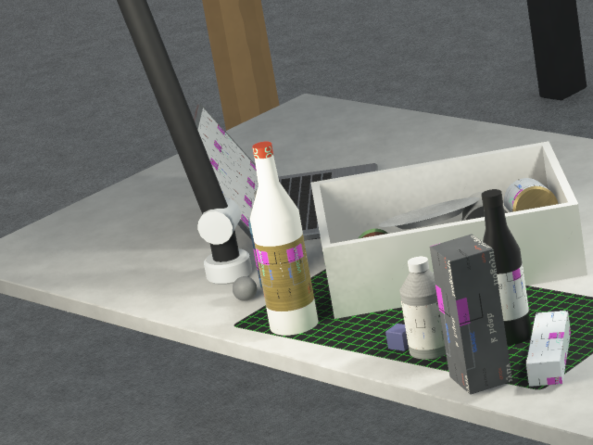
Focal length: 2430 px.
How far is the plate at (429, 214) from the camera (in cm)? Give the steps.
Physical size ≈ 15.1 cm
Edges: (382, 227), (471, 204)
Apparent size = √((471 − 382)² + (227 − 204)²) = 92 px
Distance from the camera = focal length × physical size / apparent size = 2430 × 15.1 / 92 = 398.8 cm
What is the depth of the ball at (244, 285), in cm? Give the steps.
Physical size ≈ 3.9 cm
Edges: (244, 276), (244, 300)
Apparent size = 300 − 276 = 24 px
Distance from the camera = focal length × physical size / apparent size = 2430 × 3.9 / 24 = 394.9 cm
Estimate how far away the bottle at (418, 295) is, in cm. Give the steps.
Physical size ≈ 15.1 cm
Edges: (413, 258), (428, 358)
Apparent size = √((428 − 413)² + (358 − 258)²) = 101 px
Distance from the camera = focal length × physical size / apparent size = 2430 × 15.1 / 101 = 363.3 cm
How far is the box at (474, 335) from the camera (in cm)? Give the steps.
Physical size ≈ 22.0 cm
Edges: (459, 237), (483, 389)
Apparent size = √((483 − 459)² + (389 − 237)²) = 154 px
Distance from the camera = focal length × physical size / apparent size = 2430 × 22.0 / 154 = 347.1 cm
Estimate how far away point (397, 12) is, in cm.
764.5
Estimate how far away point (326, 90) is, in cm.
703.4
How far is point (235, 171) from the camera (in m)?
4.257
